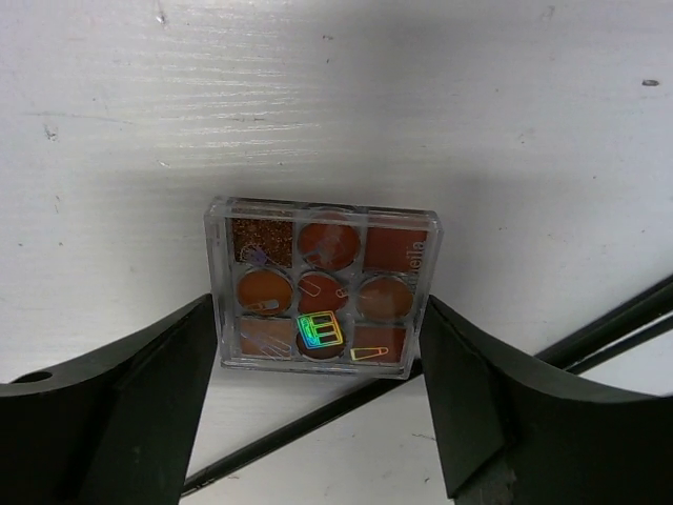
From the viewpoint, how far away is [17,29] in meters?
0.10

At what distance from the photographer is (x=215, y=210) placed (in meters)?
0.12

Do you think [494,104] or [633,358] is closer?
[494,104]

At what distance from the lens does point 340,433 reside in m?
0.19

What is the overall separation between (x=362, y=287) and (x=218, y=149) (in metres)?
0.06

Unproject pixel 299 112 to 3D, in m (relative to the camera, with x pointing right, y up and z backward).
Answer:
(-0.010, 0.040, -0.113)

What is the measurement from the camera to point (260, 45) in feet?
0.34

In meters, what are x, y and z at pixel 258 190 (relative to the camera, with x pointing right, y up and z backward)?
(-0.024, 0.021, -0.125)

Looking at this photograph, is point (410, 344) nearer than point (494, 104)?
No

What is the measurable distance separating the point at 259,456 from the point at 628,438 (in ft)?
0.60

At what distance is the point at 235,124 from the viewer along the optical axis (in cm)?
11.4

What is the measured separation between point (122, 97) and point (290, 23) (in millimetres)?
50

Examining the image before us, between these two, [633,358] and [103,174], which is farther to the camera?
[633,358]

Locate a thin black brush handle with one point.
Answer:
[317,422]

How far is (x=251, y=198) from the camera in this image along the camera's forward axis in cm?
12.7

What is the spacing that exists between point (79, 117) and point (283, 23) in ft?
0.20

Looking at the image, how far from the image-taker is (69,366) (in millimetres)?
83

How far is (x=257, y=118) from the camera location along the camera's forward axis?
113mm
